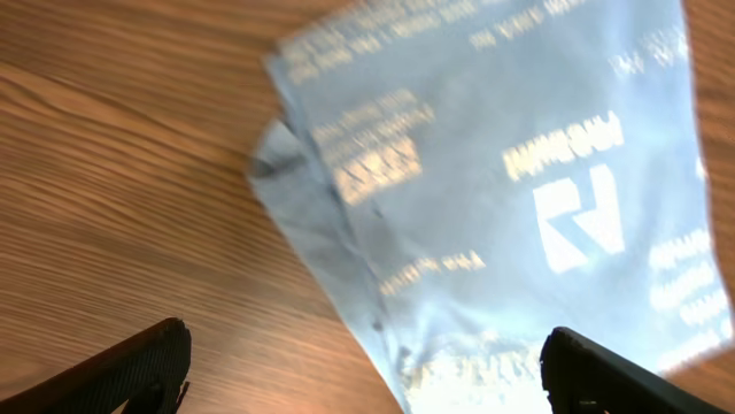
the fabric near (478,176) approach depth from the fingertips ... 114 millimetres
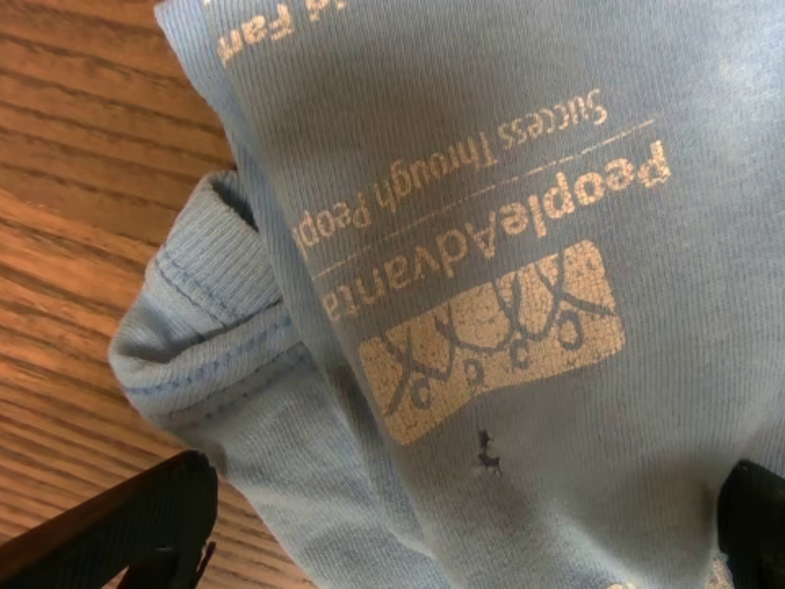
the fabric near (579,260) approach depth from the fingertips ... 6 millimetres
